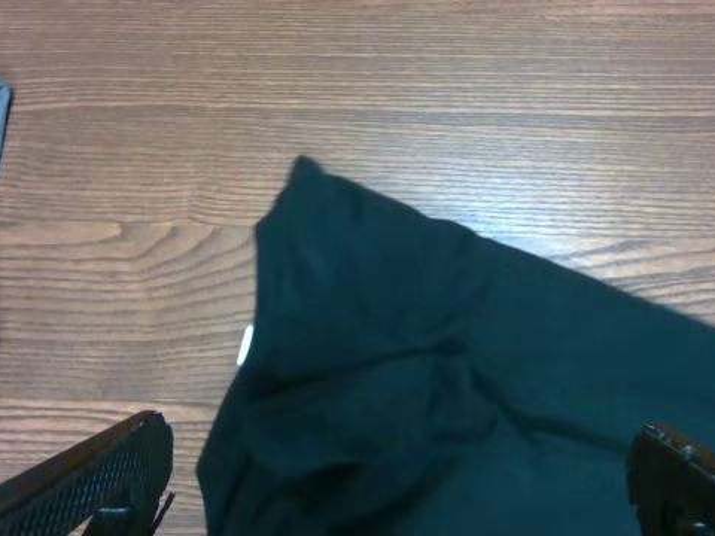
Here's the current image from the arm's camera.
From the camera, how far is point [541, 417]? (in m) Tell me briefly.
Estimated at 0.314 m.
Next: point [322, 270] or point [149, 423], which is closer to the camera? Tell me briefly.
Point [149, 423], I think.
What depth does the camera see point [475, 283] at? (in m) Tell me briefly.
Roughly 0.331 m from the viewpoint.
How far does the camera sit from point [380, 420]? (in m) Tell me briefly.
Estimated at 0.321 m.
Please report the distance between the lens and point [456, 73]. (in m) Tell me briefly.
About 0.354 m.
